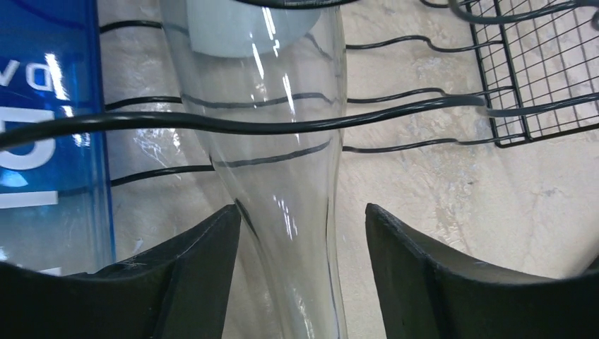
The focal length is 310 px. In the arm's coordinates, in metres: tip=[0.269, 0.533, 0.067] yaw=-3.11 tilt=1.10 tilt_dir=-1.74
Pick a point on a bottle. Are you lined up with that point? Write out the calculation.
Bottle: at (46, 42)
Where the gripper would land, going straight down: (276, 233)
Offset right in the picture: about -0.099 m
Offset up in the picture: about 0.053 m
Picture right, in the arm's axes = (cos(yaw), sin(yaw)) = (cos(-3.11), sin(-3.11)) = (-1.000, -0.032)
Picture up, in the arm's axes = (-sin(yaw), cos(yaw)) = (0.032, -1.000)
Move = offset right * picture right + offset up * picture up = -0.099 * (-1.000, -0.032) + 0.053 * (0.032, -1.000) = (0.101, -0.050) m
New position = tip + move = (0.269, 0.533) + (0.101, -0.050) = (0.370, 0.483) m
Length of the move = sqrt(0.101^2 + (-0.050)^2) = 0.113 m
Lined up (within 0.02 m)? 0.113 >= 0.02, so no
